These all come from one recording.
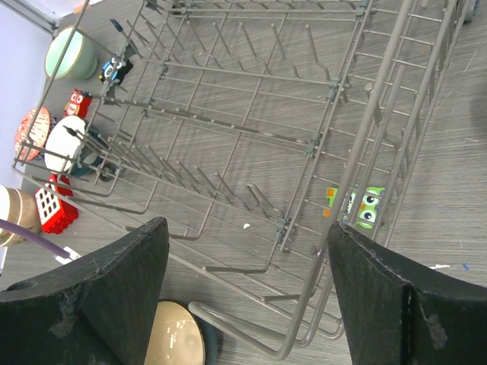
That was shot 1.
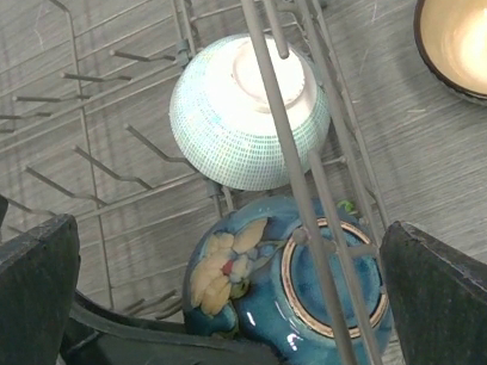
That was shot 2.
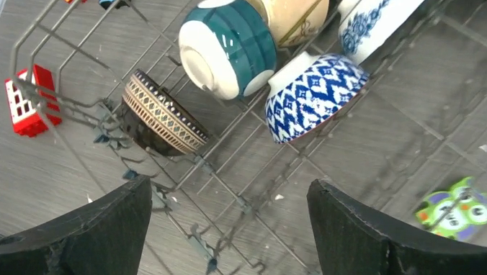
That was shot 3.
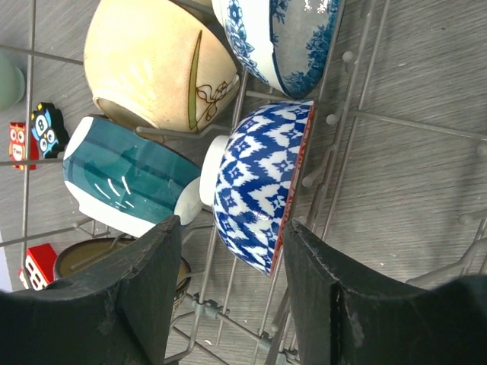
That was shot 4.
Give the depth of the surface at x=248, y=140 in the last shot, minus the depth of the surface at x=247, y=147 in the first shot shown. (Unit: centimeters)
-31.1 cm
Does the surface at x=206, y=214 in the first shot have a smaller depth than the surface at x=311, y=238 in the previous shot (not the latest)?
No
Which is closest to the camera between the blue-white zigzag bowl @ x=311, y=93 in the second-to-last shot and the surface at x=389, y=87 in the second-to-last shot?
The blue-white zigzag bowl @ x=311, y=93 in the second-to-last shot
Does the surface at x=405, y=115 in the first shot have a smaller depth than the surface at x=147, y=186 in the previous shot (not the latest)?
No
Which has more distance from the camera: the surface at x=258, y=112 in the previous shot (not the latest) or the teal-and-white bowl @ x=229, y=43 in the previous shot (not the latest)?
The surface at x=258, y=112 in the previous shot (not the latest)
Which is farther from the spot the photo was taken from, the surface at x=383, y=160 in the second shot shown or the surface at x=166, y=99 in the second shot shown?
The surface at x=166, y=99 in the second shot shown
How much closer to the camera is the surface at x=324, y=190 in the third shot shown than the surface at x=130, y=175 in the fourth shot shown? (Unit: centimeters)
8.3 cm
